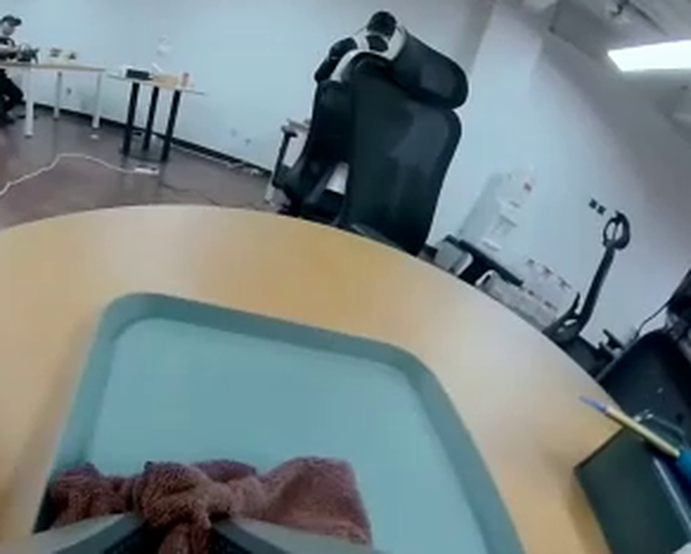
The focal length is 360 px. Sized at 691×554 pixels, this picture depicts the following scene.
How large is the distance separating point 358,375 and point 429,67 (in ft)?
3.790

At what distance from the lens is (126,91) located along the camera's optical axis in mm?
3497

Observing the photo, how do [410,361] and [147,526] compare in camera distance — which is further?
[410,361]

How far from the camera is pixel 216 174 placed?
3.485m

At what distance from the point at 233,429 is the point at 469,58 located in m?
4.301

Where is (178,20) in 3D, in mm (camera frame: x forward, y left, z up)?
(3299, 1492, 2882)

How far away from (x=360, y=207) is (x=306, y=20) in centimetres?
332.7

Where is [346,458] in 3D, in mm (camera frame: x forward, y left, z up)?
(188, -6, -97)

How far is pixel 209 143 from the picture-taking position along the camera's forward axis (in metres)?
3.839

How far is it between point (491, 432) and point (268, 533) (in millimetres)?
259

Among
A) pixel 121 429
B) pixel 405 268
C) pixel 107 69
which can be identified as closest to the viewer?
pixel 121 429

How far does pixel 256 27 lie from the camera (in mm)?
3424

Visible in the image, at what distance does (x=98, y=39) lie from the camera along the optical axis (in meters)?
3.233

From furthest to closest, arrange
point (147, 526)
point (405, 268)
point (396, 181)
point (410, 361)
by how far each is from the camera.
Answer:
point (396, 181), point (405, 268), point (410, 361), point (147, 526)

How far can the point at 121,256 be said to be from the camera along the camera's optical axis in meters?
0.245

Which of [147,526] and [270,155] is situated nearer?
[147,526]

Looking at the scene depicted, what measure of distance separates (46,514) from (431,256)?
4259mm

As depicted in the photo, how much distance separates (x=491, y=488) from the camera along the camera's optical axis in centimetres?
20.8

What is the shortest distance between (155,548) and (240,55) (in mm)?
4313

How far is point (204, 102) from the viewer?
3.666 m

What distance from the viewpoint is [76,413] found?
111mm

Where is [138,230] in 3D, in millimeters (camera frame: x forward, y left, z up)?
(292, 183, 49)

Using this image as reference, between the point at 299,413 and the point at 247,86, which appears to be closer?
the point at 299,413
